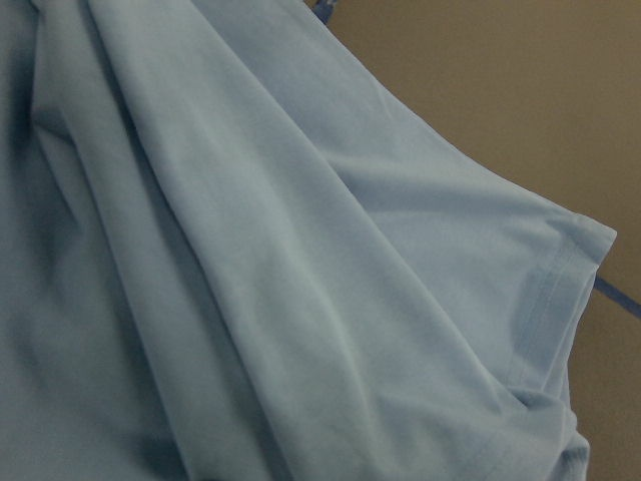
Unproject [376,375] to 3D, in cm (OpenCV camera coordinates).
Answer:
(2.2, 5.6, 19.1)

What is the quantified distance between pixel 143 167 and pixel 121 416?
0.286ft

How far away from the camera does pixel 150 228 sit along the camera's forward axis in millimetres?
166

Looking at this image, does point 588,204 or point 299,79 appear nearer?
point 299,79

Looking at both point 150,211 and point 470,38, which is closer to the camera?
point 150,211

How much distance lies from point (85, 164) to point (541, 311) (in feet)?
0.749

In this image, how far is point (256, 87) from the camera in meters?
0.211

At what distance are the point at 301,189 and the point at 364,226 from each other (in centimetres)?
3.4

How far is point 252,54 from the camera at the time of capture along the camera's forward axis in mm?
218

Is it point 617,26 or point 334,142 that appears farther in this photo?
point 617,26

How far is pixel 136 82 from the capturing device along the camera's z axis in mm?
178

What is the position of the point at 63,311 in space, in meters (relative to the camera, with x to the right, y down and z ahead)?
(-0.086, 0.024, 0.154)

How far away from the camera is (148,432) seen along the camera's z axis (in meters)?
0.153

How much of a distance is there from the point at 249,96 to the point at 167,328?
0.109 m

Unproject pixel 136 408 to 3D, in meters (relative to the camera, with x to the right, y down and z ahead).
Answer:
(-0.061, 0.056, 0.154)

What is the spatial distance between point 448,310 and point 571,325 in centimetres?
8.1

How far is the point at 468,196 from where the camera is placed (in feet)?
0.811

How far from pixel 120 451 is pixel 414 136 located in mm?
196

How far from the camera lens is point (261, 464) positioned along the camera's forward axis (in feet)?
0.520

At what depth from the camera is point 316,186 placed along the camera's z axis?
0.683 ft

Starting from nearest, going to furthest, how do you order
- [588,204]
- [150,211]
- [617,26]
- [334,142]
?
[150,211], [334,142], [588,204], [617,26]

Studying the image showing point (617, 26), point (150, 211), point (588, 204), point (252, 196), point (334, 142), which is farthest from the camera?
point (617, 26)

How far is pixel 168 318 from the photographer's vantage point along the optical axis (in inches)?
6.28
